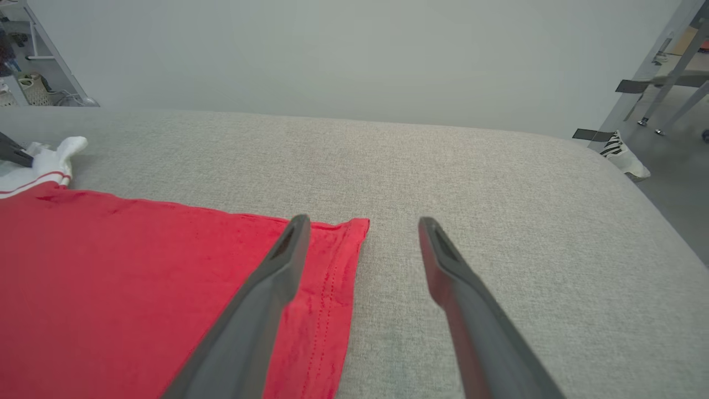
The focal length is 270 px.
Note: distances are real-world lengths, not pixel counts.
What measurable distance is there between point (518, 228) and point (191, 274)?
25.4cm

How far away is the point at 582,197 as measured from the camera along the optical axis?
26.1 cm

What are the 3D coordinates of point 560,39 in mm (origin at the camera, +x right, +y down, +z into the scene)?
(317, -241, 398)

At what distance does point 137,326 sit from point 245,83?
52.6cm

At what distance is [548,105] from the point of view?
18.52 inches

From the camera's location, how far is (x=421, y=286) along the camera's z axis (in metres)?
0.183

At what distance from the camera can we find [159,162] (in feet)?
0.910

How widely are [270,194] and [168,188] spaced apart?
95 mm

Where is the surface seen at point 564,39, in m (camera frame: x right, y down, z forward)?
(0.321, -0.241, 0.396)

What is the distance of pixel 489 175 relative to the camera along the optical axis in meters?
0.277

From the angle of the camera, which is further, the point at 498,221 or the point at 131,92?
the point at 131,92

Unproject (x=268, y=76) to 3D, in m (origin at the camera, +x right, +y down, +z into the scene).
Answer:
(-0.170, -0.245, 0.545)

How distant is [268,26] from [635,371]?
61.0 centimetres

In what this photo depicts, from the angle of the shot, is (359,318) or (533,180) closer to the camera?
(359,318)

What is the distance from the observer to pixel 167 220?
21.6cm

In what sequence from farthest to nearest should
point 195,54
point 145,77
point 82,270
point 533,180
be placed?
1. point 145,77
2. point 195,54
3. point 533,180
4. point 82,270

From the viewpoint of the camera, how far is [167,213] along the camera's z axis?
221 mm

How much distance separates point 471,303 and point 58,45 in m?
0.979

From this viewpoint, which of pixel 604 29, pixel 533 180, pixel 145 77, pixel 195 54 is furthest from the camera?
pixel 145 77

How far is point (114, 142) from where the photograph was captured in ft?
1.010

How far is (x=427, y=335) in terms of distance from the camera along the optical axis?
161 millimetres

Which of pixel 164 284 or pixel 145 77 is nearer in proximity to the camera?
pixel 164 284

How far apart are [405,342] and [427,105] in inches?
18.00
